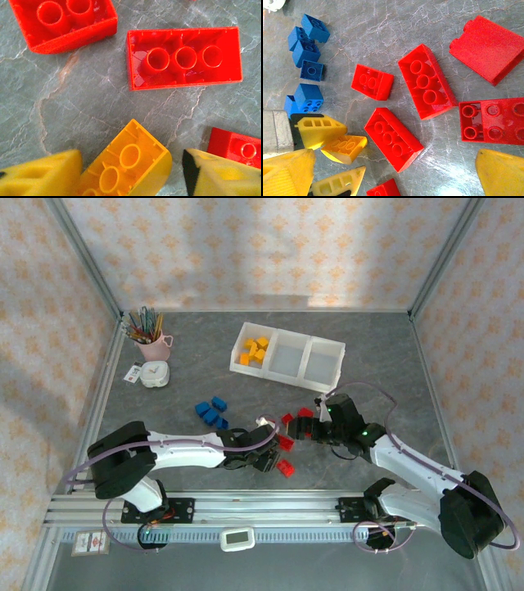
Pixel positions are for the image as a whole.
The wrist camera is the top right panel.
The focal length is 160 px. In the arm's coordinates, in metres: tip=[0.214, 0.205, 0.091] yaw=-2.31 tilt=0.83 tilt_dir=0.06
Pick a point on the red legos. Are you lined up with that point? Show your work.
Red legos: at (425, 81)
Where the gripper would land if lowered vertically: (444, 138)
Gap right in the image: about -0.010 m
Gap up in the image: about 0.053 m
Image right, in the arm's axes = (cos(yaw), sin(yaw)) = (cos(-2.31), sin(-2.31)) = (-0.674, -0.739)
Image up, in the arm's axes = (-sin(yaw), cos(yaw)) = (0.739, -0.674)
Move = gap right * image right + gap up * image up = -0.010 * (-0.674, -0.739) + 0.053 * (0.739, -0.674) = (0.046, -0.028) m
Goal = tip + move = (0.214, 0.205) + (0.046, -0.028) = (0.260, 0.177) m
Distance to move = sqrt(0.046^2 + (-0.028)^2) = 0.054 m
Lined up (within 0.02 m)? 0.054 >= 0.02, so no
